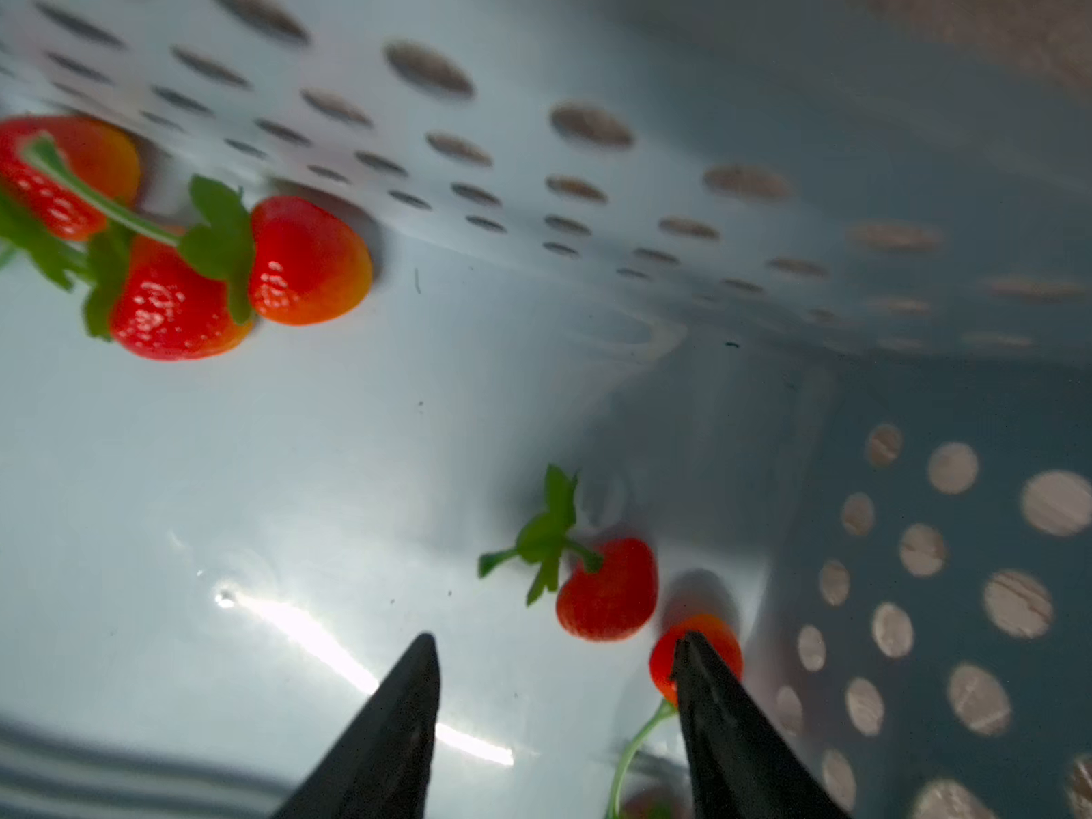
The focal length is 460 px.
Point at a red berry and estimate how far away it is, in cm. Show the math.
Position in the image: (170, 322)
Edges: (167, 360), (196, 273)
Size in pixels = √((196 - 167)² + (360 - 273)²) = 92 px
Real size ≈ 1.8 cm
Depth = focal length × real size / size in pixels = 460 × 1.8 / 92 = 9.0 cm
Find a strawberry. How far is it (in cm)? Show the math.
Position in the image: (607, 601)
Edges: (567, 631), (654, 560)
Size in pixels = √((654 - 567)² + (631 - 560)²) = 112 px
Real size ≈ 2.8 cm
Depth = focal length × real size / size in pixels = 460 × 2.8 / 112 = 11.5 cm
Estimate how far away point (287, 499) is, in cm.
11.3
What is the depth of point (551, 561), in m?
0.119
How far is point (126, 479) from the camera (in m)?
0.110
